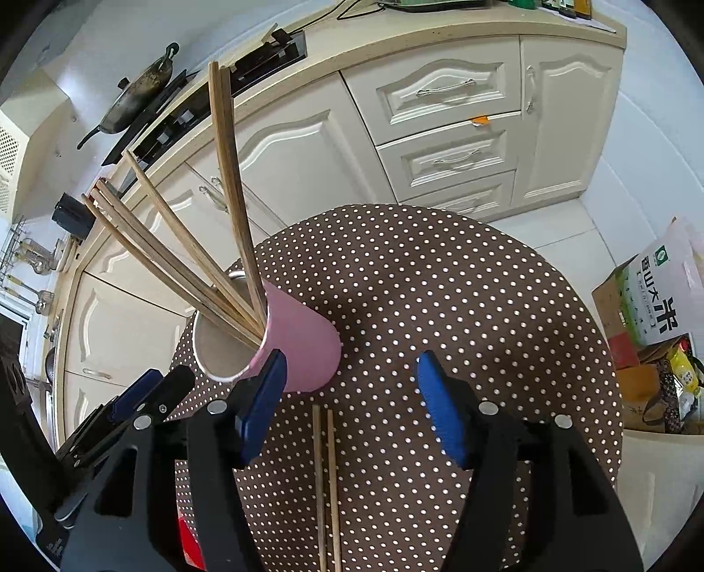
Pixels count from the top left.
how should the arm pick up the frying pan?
Grasp it firmly by its handle and keep it level as you lift.

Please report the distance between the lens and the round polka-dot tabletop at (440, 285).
The depth is 23.8cm.

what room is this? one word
Kitchen

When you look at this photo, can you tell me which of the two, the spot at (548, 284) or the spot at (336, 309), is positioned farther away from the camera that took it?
The spot at (336, 309).

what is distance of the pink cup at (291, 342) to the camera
Looks like 17.8cm.

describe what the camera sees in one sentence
Two black grippers with blue fingertips are over a round brown table with white polka dots, where a pink cup holds several wooden sticks and two more sticks lie nearby, with cream cabinets behind.

